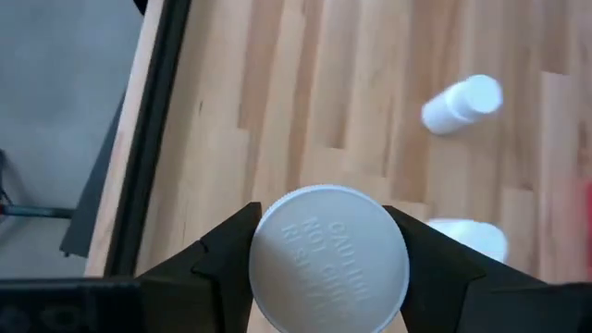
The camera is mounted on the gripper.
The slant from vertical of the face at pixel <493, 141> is 90°.
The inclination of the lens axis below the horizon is 80°.
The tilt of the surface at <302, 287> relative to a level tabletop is 13°.
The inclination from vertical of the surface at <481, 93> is 89°.
